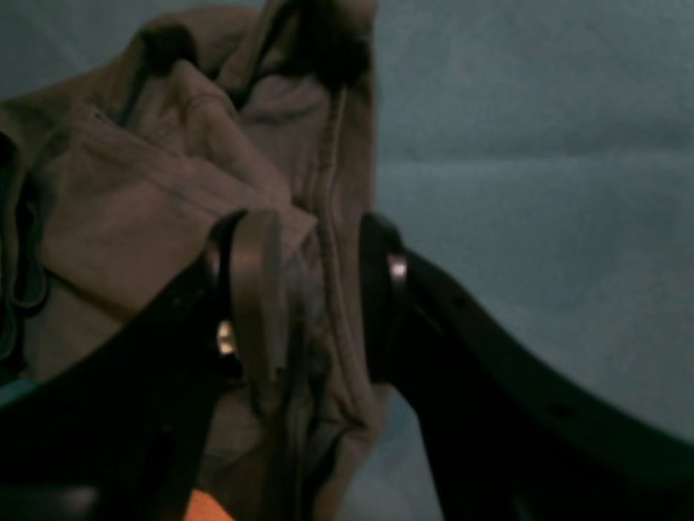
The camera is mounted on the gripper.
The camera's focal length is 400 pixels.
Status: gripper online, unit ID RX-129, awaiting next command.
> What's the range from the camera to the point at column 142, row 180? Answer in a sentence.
By my estimate, the point at column 142, row 180 is 151 mm from the camera.
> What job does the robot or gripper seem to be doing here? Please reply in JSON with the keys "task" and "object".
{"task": "handling or picking up fabric", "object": "crumpled brownish-grey cloth item with stitched seams"}
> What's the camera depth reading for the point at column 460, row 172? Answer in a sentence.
The distance between the camera and the point at column 460, row 172 comes out to 164 mm.
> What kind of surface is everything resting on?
It is a flat, blue-green surface that looks like cloth, with a faint crease across it.
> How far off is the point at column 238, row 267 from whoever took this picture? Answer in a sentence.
The distance between the lens and the point at column 238, row 267 is 84 mm.
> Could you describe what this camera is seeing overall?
Two dark gripper fingers reach in from the bottom of the view, over a crumpled brownish-grey piece of fabric with visible stitched seams. To the right is a flat blue-green surface with a faint crease, and a small patch of orange shows near the bottom edge. The scene is fairly dimly lit.
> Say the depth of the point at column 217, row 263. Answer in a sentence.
The point at column 217, row 263 sits 85 mm from the camera.
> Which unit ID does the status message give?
The unit ID is RX-129.
